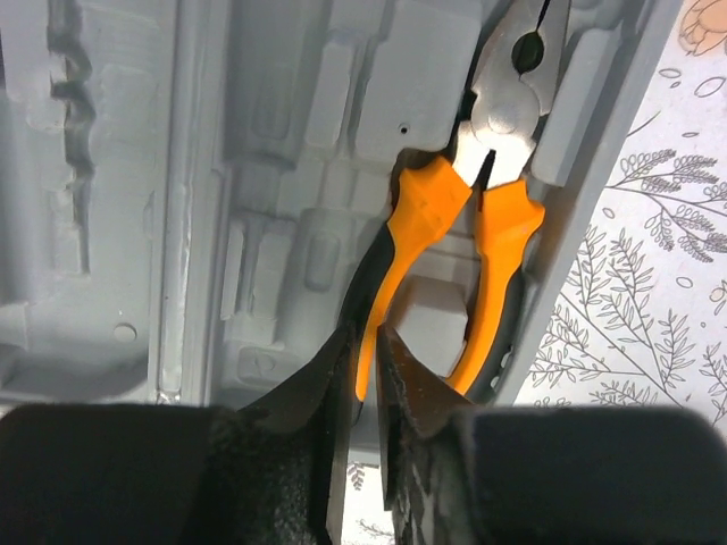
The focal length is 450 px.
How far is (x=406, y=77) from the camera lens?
0.409 feet

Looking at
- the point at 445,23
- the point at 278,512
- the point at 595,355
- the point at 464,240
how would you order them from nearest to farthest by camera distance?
the point at 278,512, the point at 445,23, the point at 464,240, the point at 595,355

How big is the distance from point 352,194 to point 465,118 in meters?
0.04

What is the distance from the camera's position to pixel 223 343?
161 mm

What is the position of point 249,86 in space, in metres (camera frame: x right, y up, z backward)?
(-0.035, 0.056, -0.130)

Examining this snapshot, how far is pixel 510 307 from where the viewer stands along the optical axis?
15.0 centimetres

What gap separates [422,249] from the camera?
13.8 cm

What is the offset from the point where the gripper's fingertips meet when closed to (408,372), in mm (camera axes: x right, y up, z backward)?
(10, -2, 51)

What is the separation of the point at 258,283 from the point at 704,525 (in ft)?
0.44

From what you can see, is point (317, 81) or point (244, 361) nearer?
point (317, 81)

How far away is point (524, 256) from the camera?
0.15 meters

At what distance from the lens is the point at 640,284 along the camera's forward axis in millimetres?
175

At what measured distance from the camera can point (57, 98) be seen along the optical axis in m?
0.12

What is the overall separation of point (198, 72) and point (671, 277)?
0.603 feet

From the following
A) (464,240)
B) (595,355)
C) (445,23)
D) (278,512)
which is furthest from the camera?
(595,355)

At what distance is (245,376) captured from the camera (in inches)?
6.78

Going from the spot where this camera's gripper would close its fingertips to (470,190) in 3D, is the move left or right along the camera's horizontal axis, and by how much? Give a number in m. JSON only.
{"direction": "right", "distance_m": 0.032}

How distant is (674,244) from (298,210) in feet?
0.47

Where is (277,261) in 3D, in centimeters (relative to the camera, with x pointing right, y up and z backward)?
(-3.0, 0.5, -14.7)

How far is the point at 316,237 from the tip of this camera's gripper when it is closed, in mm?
36

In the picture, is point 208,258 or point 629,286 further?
point 629,286

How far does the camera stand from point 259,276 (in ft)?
0.49

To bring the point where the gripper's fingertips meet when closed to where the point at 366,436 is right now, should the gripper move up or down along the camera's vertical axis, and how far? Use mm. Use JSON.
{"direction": "down", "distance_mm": 43}

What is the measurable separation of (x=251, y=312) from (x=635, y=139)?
147mm

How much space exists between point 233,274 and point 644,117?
0.487ft

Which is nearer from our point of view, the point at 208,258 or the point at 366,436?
the point at 208,258

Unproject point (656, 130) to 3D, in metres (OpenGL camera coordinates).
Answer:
(0.100, 0.051, -0.152)
